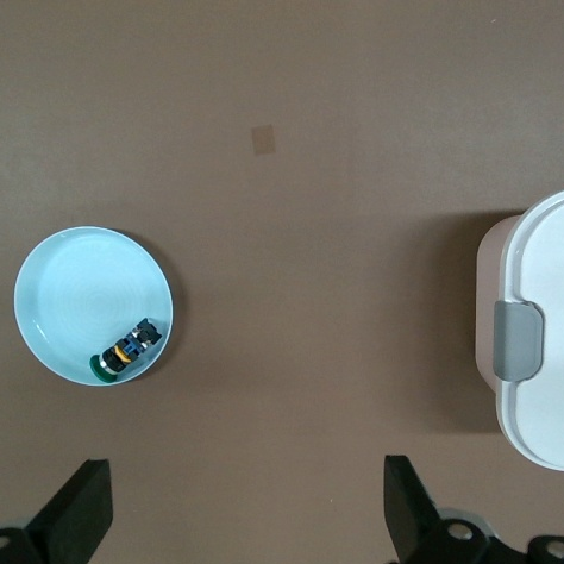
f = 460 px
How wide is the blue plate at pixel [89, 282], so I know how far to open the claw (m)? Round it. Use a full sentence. Edge to edge, the blue plate at pixel [89, 282] spans 0.19 metres.
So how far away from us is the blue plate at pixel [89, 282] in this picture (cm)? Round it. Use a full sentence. The camera sees the blue plate at pixel [89, 282] at a depth of 54 centimetres.
